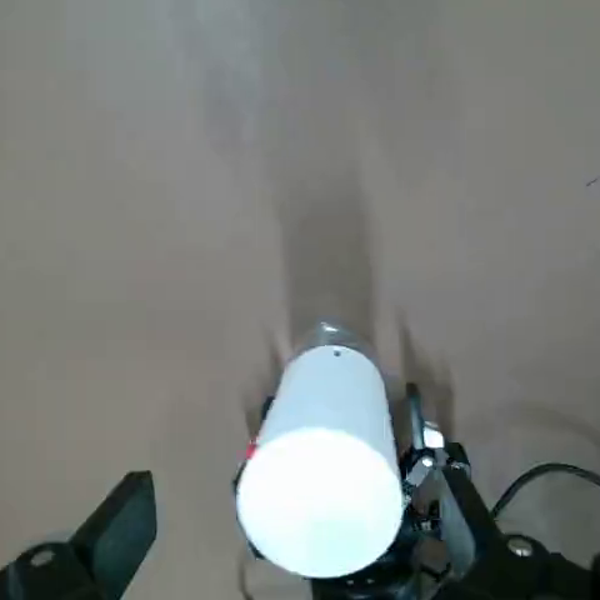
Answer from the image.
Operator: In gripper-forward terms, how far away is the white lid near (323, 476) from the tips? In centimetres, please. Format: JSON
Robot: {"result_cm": 0.6}
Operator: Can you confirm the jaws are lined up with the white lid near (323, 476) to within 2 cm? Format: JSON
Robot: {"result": true}
